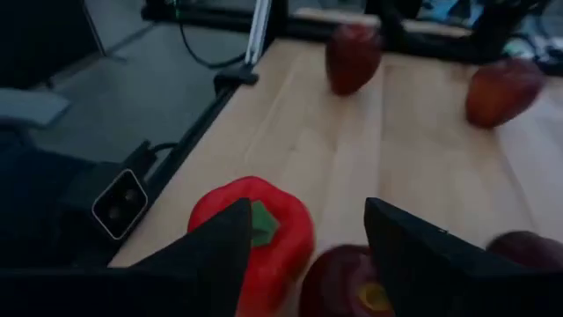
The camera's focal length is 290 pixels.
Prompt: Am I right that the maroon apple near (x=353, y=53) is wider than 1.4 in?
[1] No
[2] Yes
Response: 2

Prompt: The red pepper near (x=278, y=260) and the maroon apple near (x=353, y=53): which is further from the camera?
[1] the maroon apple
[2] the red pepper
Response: 1

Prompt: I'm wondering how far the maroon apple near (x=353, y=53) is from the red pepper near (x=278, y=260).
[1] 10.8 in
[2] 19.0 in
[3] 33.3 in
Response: 1

